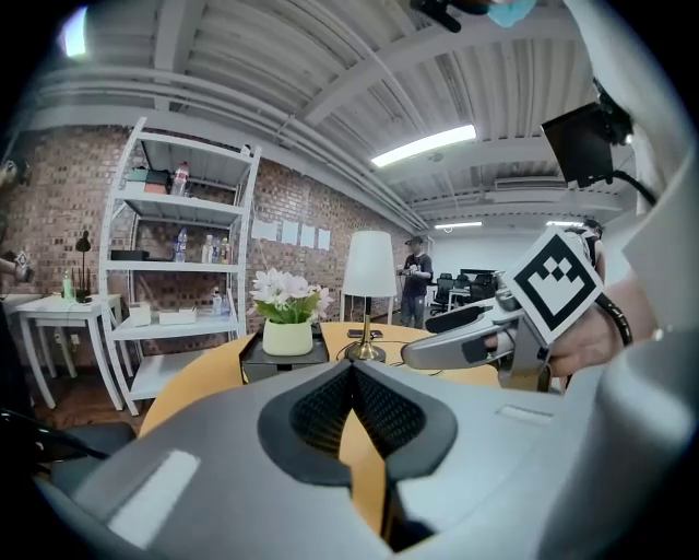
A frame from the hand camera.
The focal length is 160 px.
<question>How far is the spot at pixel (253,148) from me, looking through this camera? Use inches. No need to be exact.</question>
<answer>58 in</answer>
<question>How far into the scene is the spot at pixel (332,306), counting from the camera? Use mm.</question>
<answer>2556 mm</answer>
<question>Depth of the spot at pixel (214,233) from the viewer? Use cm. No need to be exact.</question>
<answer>132 cm</answer>
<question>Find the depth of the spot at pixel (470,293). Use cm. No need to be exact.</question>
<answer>235 cm</answer>
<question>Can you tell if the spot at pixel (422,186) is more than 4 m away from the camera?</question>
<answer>no</answer>
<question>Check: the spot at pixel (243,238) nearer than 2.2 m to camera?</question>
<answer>yes</answer>
